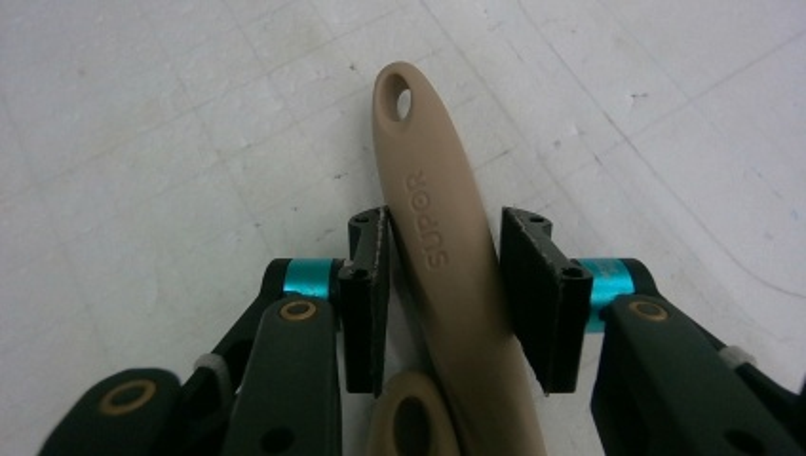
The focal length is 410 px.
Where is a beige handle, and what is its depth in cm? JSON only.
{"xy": [432, 196], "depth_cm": 9.6}
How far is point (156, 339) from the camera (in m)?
0.105
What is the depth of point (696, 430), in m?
0.045
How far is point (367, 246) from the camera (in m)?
0.077
